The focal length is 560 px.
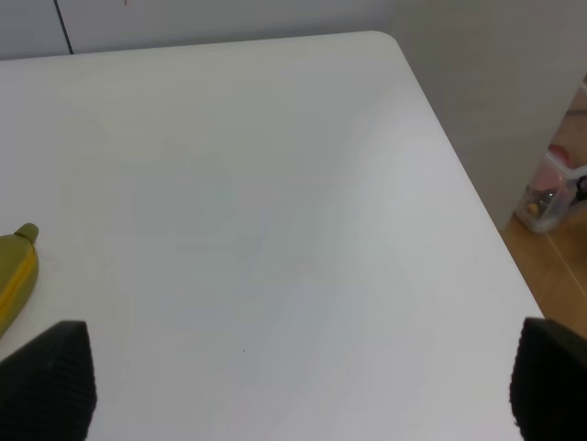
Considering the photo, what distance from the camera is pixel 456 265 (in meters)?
0.490

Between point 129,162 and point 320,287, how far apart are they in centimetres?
23.7

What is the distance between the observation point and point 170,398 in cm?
40.5

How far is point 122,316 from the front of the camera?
447 millimetres

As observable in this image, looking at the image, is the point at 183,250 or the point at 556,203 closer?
the point at 183,250

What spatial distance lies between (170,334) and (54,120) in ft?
0.976

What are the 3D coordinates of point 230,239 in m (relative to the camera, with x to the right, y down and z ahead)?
(-0.058, 0.016, 0.501)

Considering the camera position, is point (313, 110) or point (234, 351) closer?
point (234, 351)

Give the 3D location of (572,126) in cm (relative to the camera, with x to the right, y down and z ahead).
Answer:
(64.5, -22.1, 131.4)

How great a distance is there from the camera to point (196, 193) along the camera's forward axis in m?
0.536

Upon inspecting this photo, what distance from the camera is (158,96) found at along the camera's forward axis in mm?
631

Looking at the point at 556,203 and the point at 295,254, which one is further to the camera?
the point at 556,203

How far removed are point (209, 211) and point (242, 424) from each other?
203mm

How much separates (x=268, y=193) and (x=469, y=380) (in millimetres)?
244

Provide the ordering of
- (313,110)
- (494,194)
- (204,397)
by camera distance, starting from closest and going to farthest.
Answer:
(204,397) < (313,110) < (494,194)

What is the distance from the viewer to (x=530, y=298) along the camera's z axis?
47.1 centimetres

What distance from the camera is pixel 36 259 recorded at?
461 mm

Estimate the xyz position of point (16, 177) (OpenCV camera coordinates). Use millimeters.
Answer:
(-267, -42, 542)

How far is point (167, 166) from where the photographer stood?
55.9 centimetres

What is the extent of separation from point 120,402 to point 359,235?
0.242 metres

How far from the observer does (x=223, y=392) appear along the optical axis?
16.08 inches

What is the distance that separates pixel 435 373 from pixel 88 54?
21.24 inches

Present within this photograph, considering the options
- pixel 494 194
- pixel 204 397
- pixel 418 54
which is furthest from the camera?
pixel 494 194
